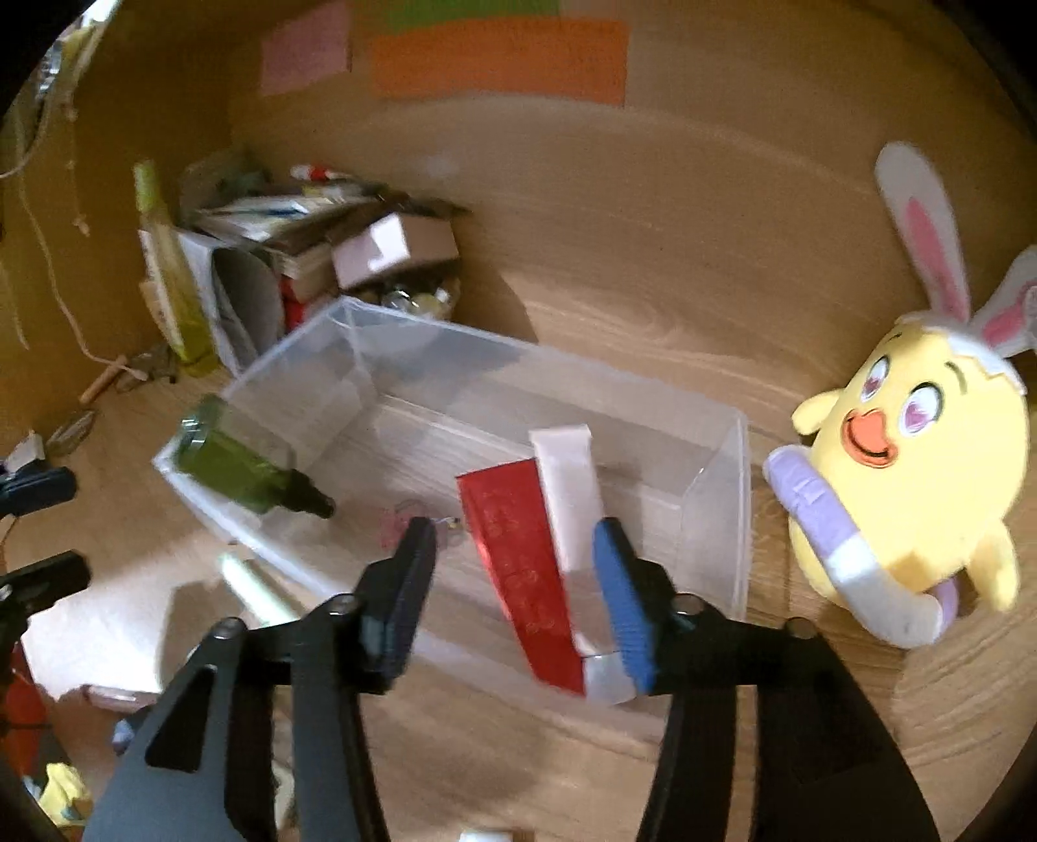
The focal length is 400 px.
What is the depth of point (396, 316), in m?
0.229
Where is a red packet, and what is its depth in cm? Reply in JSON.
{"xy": [502, 498], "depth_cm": 20.1}
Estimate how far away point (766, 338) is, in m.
0.237
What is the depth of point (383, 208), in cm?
24.8
